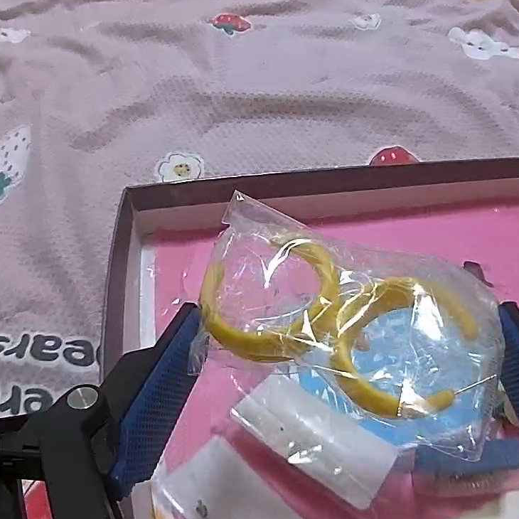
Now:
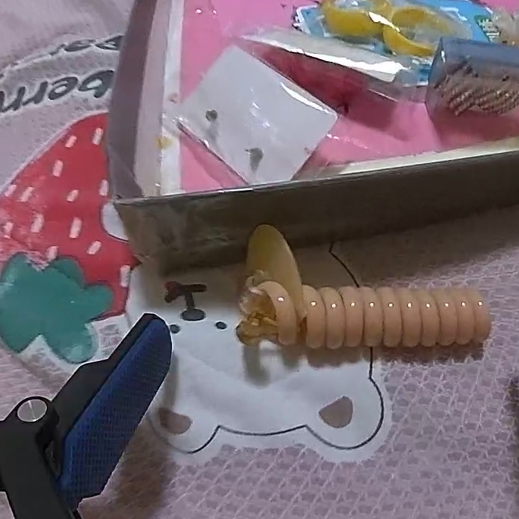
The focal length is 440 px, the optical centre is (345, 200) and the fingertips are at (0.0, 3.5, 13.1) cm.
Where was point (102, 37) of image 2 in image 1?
[68, 334]
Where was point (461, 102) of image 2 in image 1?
[446, 484]
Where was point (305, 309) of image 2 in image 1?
out of view
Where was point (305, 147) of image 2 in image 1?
out of view
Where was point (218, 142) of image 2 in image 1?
out of view
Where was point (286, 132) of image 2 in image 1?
out of view
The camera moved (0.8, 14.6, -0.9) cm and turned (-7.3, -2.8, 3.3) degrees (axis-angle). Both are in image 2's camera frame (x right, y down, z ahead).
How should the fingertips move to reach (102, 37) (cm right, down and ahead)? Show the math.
In image 1: (68, 334)
Lens distortion: too large to triangulate
Depth ≈ 21.0 cm
Right of the camera ≈ -13.8 cm
Down from the camera ≈ -9.3 cm
From the fingertips = (right, down, depth) - fingertips = (-13.8, -9.3, 21.0) - (0.0, 3.5, 13.1) = (-13.8, -12.8, 7.9) cm
Would the fingertips close on that exact spot? no
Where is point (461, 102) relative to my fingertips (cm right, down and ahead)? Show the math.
In image 1: (446, 484)
Lens distortion: too large to triangulate
Depth ≈ 18.4 cm
Right of the camera ≈ 5.1 cm
Down from the camera ≈ -4.3 cm
From the fingertips = (right, down, depth) - fingertips = (5.1, -4.3, 18.4) - (0.0, 3.5, 13.1) = (5.1, -7.8, 5.3) cm
Would the fingertips close on that exact spot? no
